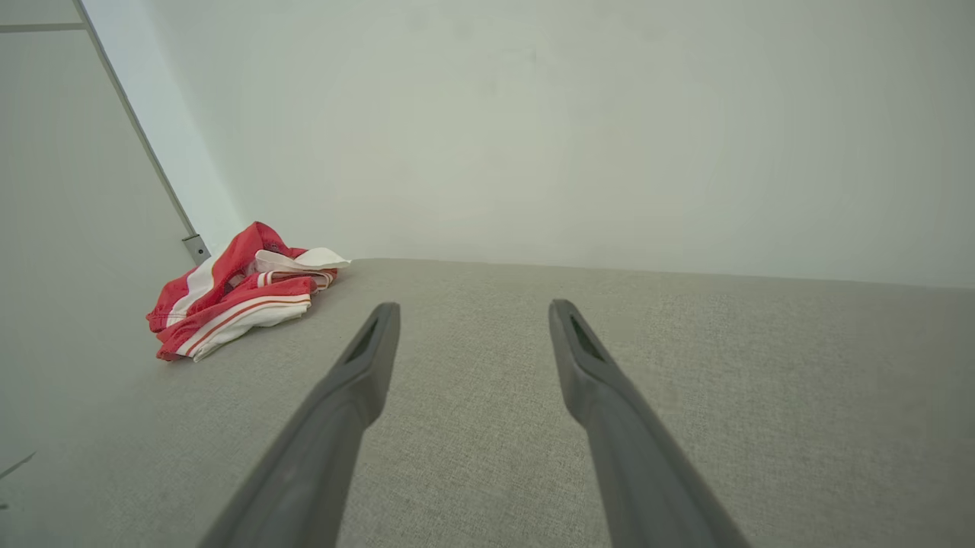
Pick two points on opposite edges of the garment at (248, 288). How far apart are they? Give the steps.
True span ≈ 21.7 cm
Edges: (158, 351), (304, 249)
Span in pixels = √((304 − 158)² + (351 − 249)²) = 178 px
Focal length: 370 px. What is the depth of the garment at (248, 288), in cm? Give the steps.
Depth = focal length × true span / span in pixels = 370 × 21.7 / 178 = 45.1 cm
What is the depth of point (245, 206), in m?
1.028
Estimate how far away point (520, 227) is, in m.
0.655
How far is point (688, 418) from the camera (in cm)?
21.5
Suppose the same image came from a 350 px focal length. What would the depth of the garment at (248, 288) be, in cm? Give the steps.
Depth = focal length × true span / span in pixels = 350 × 21.7 / 178 = 42.7 cm
